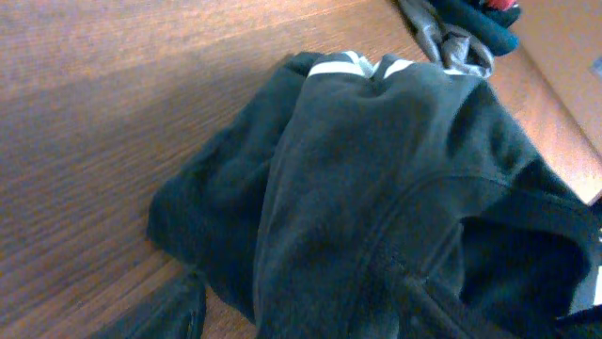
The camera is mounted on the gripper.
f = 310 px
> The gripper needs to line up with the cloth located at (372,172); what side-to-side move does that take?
Right by 0.03 m
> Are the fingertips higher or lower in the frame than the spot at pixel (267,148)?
Lower
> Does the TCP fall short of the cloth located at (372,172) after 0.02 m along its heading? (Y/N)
Y
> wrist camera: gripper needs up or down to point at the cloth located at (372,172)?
Up
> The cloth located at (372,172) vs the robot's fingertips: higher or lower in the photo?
Higher
